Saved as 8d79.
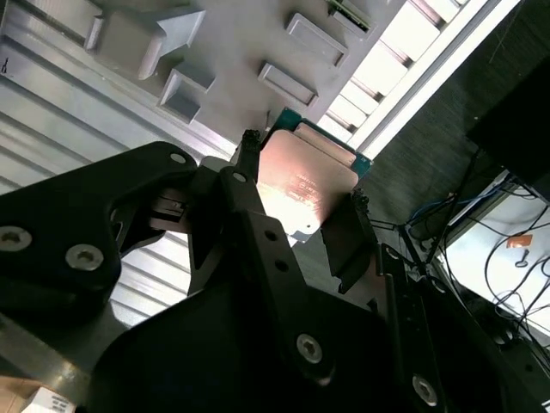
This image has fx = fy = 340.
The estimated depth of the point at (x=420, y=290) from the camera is 10.8cm.
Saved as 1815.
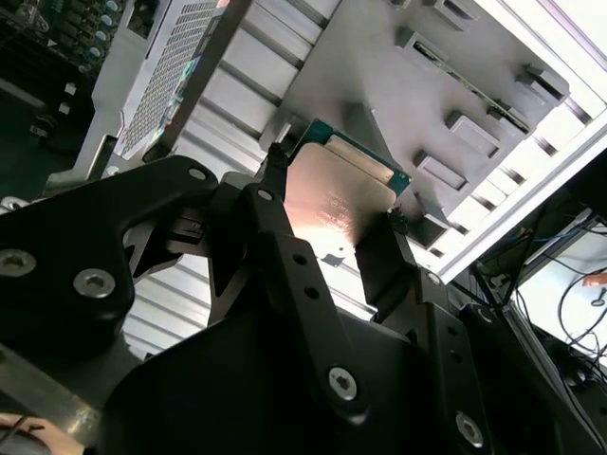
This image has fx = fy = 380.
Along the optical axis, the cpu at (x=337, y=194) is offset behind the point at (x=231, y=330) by 7.1cm.
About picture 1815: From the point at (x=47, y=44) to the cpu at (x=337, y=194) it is 32.0cm.
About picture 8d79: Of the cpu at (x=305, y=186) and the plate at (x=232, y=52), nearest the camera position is the cpu.
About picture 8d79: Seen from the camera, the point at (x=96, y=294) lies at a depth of 6.1cm.
